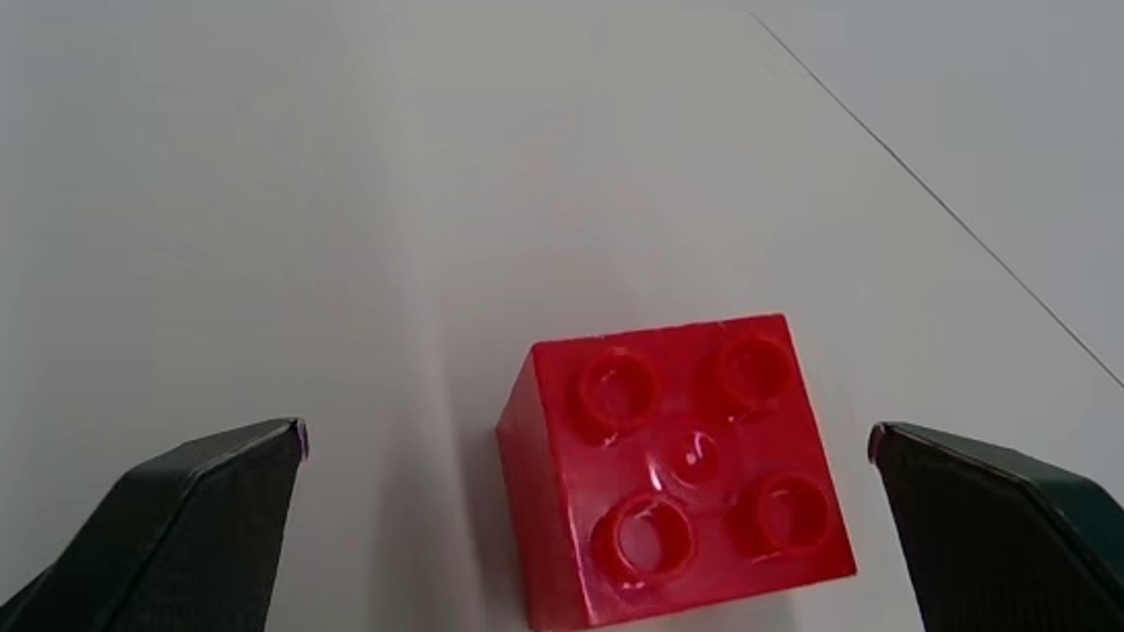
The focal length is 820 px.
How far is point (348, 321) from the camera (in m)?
0.129
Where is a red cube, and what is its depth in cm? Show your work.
Location: (664, 461)
Edge pixels: (509, 495), (818, 438)
Size in pixels = √((818 - 509)² + (495 - 438)²) = 314 px
Real size ≈ 4.1 cm
Distance = focal length · real size / size in pixels = 820 · 4.1 / 314 = 10.7 cm
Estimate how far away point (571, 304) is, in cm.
13.8
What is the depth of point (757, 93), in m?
0.168
